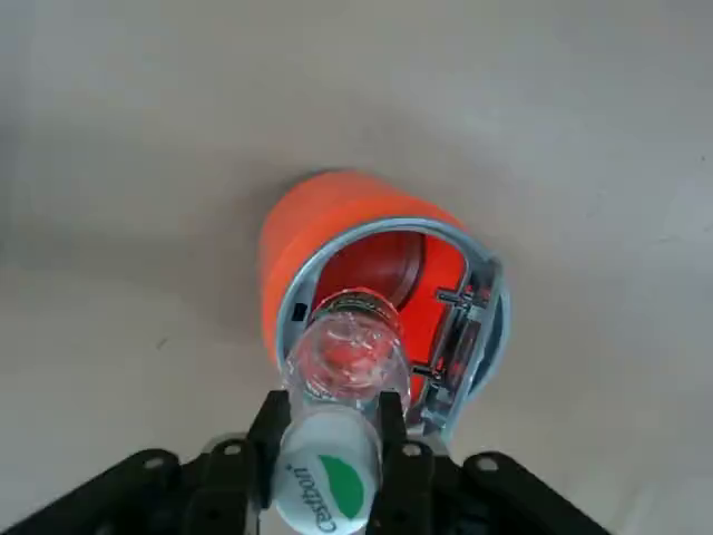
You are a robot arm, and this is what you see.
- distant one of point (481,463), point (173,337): point (173,337)
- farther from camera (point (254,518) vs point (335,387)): point (335,387)
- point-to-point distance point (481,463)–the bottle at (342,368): 9 centimetres
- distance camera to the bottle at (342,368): 18 centimetres
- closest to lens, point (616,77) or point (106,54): point (106,54)
